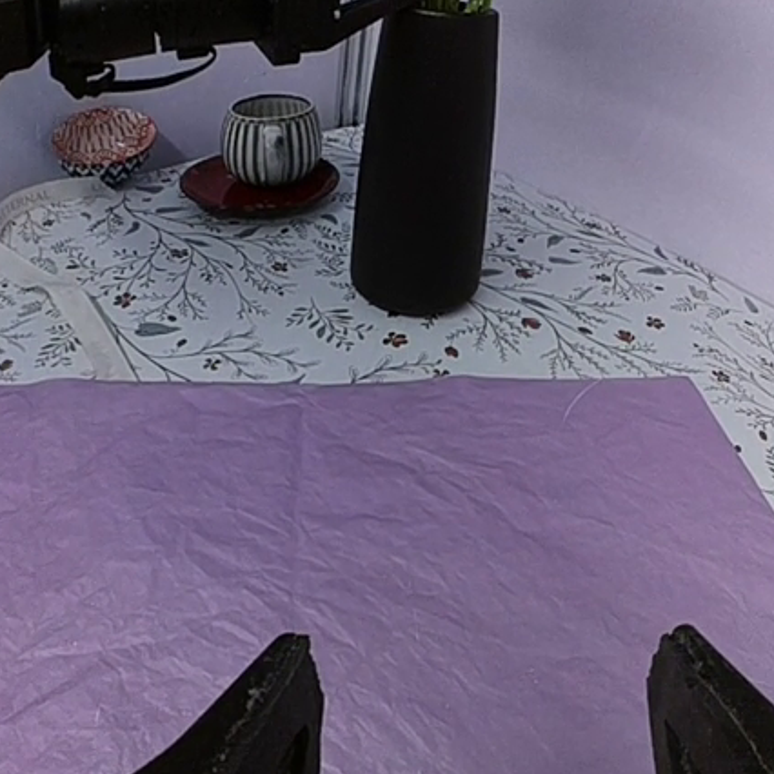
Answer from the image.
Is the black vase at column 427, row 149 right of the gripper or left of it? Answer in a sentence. To bring the tool in line with the black vase at column 427, row 149, nudge it left.
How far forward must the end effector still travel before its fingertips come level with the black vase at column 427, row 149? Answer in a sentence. For the fingertips to be even with the black vase at column 427, row 149, the arm must advance 0.330m.
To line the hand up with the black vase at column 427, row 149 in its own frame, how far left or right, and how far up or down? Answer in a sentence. The alignment correction needed for the black vase at column 427, row 149 in the gripper's frame is 0.030m left and 0.039m up.
